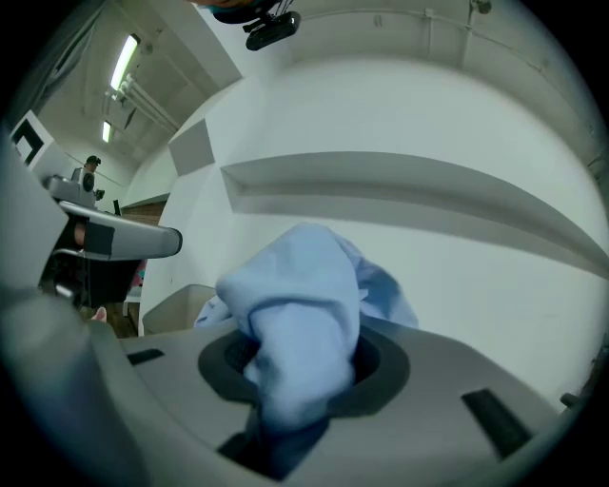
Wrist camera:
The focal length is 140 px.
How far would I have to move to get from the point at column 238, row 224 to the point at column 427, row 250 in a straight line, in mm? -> About 722 mm
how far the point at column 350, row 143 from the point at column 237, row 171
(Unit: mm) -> About 462 mm
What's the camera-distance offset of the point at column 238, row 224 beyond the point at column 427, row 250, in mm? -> About 253 mm
